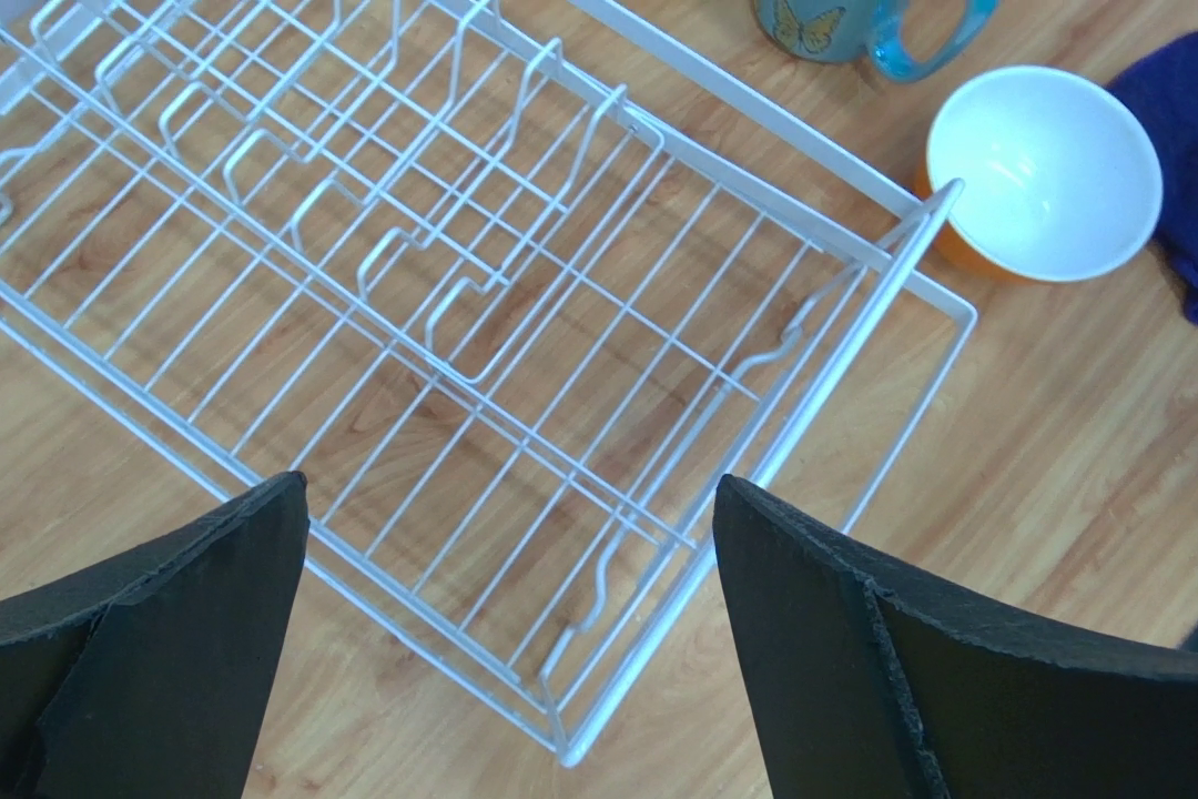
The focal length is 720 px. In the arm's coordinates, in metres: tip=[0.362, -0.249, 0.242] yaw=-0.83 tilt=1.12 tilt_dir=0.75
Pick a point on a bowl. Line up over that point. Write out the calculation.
Bowl: pixel (1038, 140)
Where the gripper would land: (515, 551)
Error right in the picture ~ 0.285 m
Error up in the picture ~ 0.222 m
Picture right, in the arm's axes = (cos(yaw), sin(yaw)) = (cos(-0.83), sin(-0.83)) = (0.675, -0.738)
Picture up, in the arm's axes = (-sin(yaw), cos(yaw)) = (0.738, 0.675)
Move = error right * picture right + error up * picture up = 0.285 * (0.675, -0.738) + 0.222 * (0.738, 0.675) = (0.356, -0.060) m
Goal = tip + move = (0.362, -0.249) + (0.356, -0.060) = (0.718, -0.309) m
Length of the move = sqrt(0.356**2 + (-0.060)**2) = 0.361 m
Already lined up (within 0.02 m)? 0.361 >= 0.02, so no
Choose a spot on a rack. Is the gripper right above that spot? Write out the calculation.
Rack: pixel (412, 281)
Where the gripper would land: (515, 551)
Error right in the picture ~ -0.058 m
Error up in the picture ~ 0.145 m
Picture right, in the arm's axes = (cos(yaw), sin(yaw)) = (cos(-0.83), sin(-0.83)) = (0.675, -0.738)
Picture up, in the arm's axes = (-sin(yaw), cos(yaw)) = (0.738, 0.675)
Move = error right * picture right + error up * picture up = -0.058 * (0.675, -0.738) + 0.145 * (0.738, 0.675) = (0.068, 0.141) m
Goal = tip + move = (0.362, -0.249) + (0.068, 0.141) = (0.430, -0.108) m
Length of the move = sqrt(0.068**2 + 0.141**2) = 0.157 m
Lined up (within 0.02 m)? 0.157 >= 0.02, so no
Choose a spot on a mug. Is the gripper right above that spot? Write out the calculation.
Mug: pixel (841, 40)
Where the gripper would land: (515, 551)
Error right in the picture ~ 0.182 m
Error up in the picture ~ 0.285 m
Picture right, in the arm's axes = (cos(yaw), sin(yaw)) = (cos(-0.83), sin(-0.83)) = (0.675, -0.738)
Picture up, in the arm's axes = (-sin(yaw), cos(yaw)) = (0.738, 0.675)
Move = error right * picture right + error up * picture up = 0.182 * (0.675, -0.738) + 0.285 * (0.738, 0.675) = (0.333, 0.058) m
Goal = tip + move = (0.362, -0.249) + (0.333, 0.058) = (0.695, -0.191) m
Length of the move = sqrt(0.333**2 + 0.058**2) = 0.338 m
Lined up (within 0.02 m)? 0.338 >= 0.02, so no
